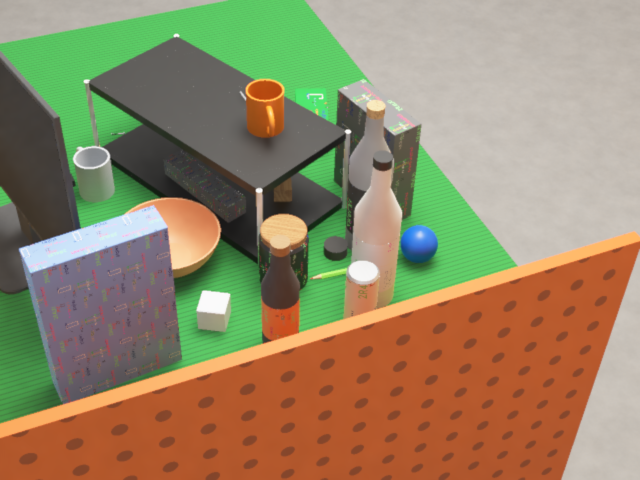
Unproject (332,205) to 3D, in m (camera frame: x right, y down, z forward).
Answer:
(0.023, -0.065, 1.855)

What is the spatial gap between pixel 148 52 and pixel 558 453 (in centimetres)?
107.6

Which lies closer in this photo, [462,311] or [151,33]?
[462,311]

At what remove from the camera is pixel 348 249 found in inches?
70.63

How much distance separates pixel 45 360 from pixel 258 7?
1.150 metres

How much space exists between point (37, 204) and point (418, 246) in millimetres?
642

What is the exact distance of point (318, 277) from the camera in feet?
5.678

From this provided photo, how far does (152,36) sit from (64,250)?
1058mm

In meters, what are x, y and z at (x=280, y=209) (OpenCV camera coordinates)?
(-0.073, -0.057, 1.843)

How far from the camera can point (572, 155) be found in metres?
3.097

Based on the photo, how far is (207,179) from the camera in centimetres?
184.1

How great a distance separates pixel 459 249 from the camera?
5.910 feet

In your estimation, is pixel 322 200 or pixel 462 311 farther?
pixel 322 200

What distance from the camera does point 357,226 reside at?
62.36 inches

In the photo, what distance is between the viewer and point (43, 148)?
140.6 centimetres

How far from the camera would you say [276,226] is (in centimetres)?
165.5

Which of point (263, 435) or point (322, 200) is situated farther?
point (322, 200)
